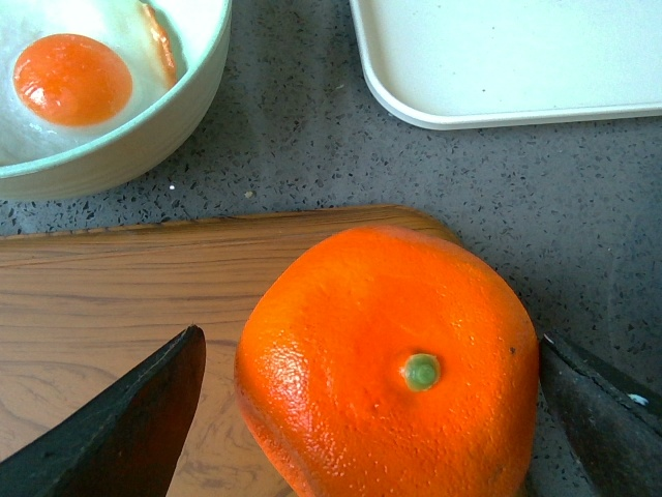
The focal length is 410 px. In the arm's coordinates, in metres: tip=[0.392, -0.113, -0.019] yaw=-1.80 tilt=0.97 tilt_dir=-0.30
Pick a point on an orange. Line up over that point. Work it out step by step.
Orange: pixel (387, 359)
Spot straight below the gripper: (366, 341)
Offset right in the image ~ 0.000 m
Offset up in the image ~ -0.008 m
Image right, in the arm's axes = (cos(yaw), sin(yaw)) = (cos(-1.80), sin(-1.80)) = (-0.227, -0.974)
Image up, in the arm's axes = (-sin(yaw), cos(yaw)) = (0.974, -0.227)
Move = offset right * image right + offset up * image up = 0.000 * (-0.227, -0.974) + (-0.008) * (0.974, -0.227) = (-0.008, 0.002) m
New position = tip + move = (0.392, -0.113) + (-0.008, 0.002) = (0.384, -0.111) m
Distance to move = sqrt((-0.008)**2 + 0.002**2) = 0.008 m
Already lined up (within 0.02 m)? 0.008 < 0.02, so yes
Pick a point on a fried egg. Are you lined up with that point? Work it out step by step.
Fried egg: pixel (86, 64)
Spot straight below the gripper: (366, 341)
Offset right in the image ~ -0.098 m
Offset up in the image ~ 0.100 m
Image right, in the arm's axes = (cos(yaw), sin(yaw)) = (cos(-1.80), sin(-1.80)) = (-0.227, -0.974)
Image up, in the arm's axes = (-sin(yaw), cos(yaw)) = (0.974, -0.227)
Move = offset right * image right + offset up * image up = -0.098 * (-0.227, -0.974) + 0.100 * (0.974, -0.227) = (0.120, 0.073) m
New position = tip + move = (0.392, -0.113) + (0.120, 0.073) = (0.512, -0.040) m
Distance to move = sqrt(0.120**2 + 0.073**2) = 0.140 m
Lined up (within 0.02 m)? 0.140 >= 0.02, so no
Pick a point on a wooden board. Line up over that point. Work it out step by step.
Wooden board: pixel (93, 299)
Spot straight below the gripper: (366, 341)
Offset right in the image ~ -0.085 m
Offset up in the image ~ 0.019 m
Image right, in the arm's axes = (cos(yaw), sin(yaw)) = (cos(-1.80), sin(-1.80)) = (-0.227, -0.974)
Image up, in the arm's axes = (-sin(yaw), cos(yaw)) = (0.974, -0.227)
Move = offset right * image right + offset up * image up = -0.085 * (-0.227, -0.974) + 0.019 * (0.974, -0.227) = (0.038, 0.078) m
New position = tip + move = (0.392, -0.113) + (0.038, 0.078) = (0.430, -0.035) m
Distance to move = sqrt(0.038**2 + 0.078**2) = 0.087 m
Already lined up (within 0.02 m)? 0.087 >= 0.02, so no
